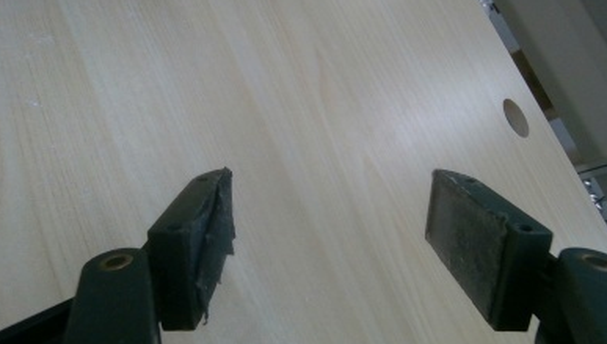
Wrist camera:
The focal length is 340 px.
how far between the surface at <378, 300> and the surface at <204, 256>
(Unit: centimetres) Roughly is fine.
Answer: Looks like 16 cm.
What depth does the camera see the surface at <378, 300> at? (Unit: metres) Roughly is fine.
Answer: That's 0.21 m.
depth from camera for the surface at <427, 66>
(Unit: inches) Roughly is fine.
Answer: Depth: 13 in.
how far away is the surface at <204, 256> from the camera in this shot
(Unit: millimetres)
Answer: The depth is 77 mm.
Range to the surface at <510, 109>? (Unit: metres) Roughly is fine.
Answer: Looks like 0.39 m.
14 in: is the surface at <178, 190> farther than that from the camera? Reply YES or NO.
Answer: NO
